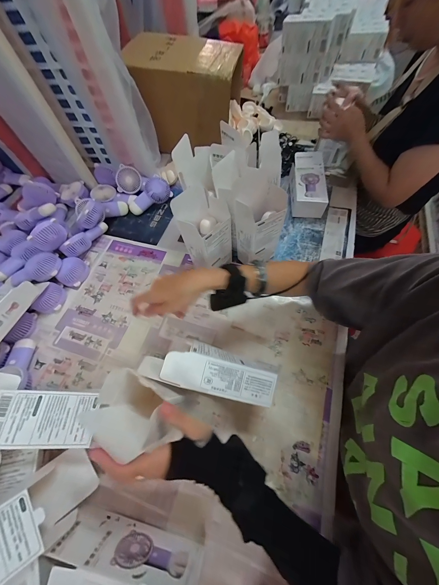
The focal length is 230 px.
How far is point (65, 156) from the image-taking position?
627mm

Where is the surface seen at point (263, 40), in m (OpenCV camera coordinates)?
(0.225, -1.281, 1.144)

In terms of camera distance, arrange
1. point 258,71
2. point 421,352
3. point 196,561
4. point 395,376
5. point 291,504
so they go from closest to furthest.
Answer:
point 421,352
point 395,376
point 196,561
point 291,504
point 258,71

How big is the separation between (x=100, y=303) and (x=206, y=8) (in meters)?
1.456

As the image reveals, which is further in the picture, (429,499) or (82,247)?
(82,247)

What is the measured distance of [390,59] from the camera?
3.437 ft

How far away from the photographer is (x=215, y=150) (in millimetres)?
470

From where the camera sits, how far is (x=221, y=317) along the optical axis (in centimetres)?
51.6

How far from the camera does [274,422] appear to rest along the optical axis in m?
0.414

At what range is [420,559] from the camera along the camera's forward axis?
19.5cm

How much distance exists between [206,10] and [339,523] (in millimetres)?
1820

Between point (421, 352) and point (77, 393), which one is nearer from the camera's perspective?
point (421, 352)

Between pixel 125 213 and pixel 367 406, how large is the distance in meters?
0.733

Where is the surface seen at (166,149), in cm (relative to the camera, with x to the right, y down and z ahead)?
(-17.4, -47.1, 74.1)

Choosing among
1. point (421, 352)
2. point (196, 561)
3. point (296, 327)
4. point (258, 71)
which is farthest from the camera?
point (258, 71)

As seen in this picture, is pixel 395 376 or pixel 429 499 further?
pixel 395 376

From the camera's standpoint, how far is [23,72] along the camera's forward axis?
473 millimetres

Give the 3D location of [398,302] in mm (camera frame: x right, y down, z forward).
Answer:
(214, 12, 269)

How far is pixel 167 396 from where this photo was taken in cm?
34.7

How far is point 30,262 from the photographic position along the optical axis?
0.552 m

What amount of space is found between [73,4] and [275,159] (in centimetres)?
47.3

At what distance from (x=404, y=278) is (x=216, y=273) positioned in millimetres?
242

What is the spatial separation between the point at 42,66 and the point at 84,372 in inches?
28.39
